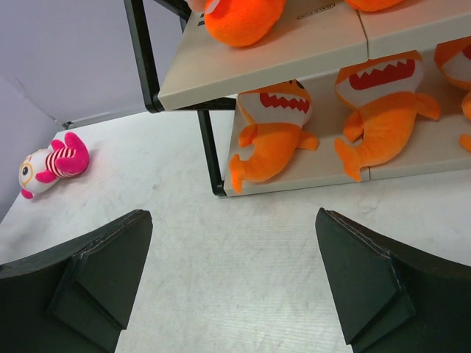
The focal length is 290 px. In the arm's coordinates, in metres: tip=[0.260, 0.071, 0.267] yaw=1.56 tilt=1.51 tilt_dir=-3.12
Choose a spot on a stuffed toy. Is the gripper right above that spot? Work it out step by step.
Stuffed toy: pixel (377, 88)
Where the gripper would land: (321, 313)
Error right in the picture ≈ 0.138 m
Error up in the picture ≈ 0.264 m
Picture right, in the arm's axes = (cos(yaw), sin(yaw)) = (cos(1.56), sin(1.56)) = (0.011, 1.000)
Picture up, in the arm's axes = (-sin(yaw), cos(yaw)) = (-1.000, 0.011)
Move = error right · picture right + error up · picture up = 0.138 · (0.011, 1.000) + 0.264 · (-1.000, 0.011) = (-0.262, 0.141) m
New position = tip + move = (0.260, 0.071) + (-0.262, 0.141) = (-0.002, 0.212) m
Distance to move = √((-0.262)² + 0.141²) = 0.298 m
Lined up (within 0.02 m)? 0.298 ≥ 0.02, so no
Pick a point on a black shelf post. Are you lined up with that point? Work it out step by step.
Black shelf post: pixel (146, 59)
Where the gripper would land: (321, 313)
Error right in the picture ≈ -0.124 m
Error up in the picture ≈ 0.250 m
Picture right, in the arm's axes = (cos(yaw), sin(yaw)) = (cos(1.56), sin(1.56)) = (0.011, 1.000)
Picture up, in the arm's axes = (-sin(yaw), cos(yaw)) = (-1.000, 0.011)
Move = error right · picture right + error up · picture up = -0.124 · (0.011, 1.000) + 0.250 · (-1.000, 0.011) = (-0.251, -0.121) m
New position = tip + move = (0.260, 0.071) + (-0.251, -0.121) = (0.009, -0.050) m
Distance to move = √((-0.251)² + (-0.121)²) = 0.279 m
Lined up (within 0.02 m)? 0.279 ≥ 0.02, so no
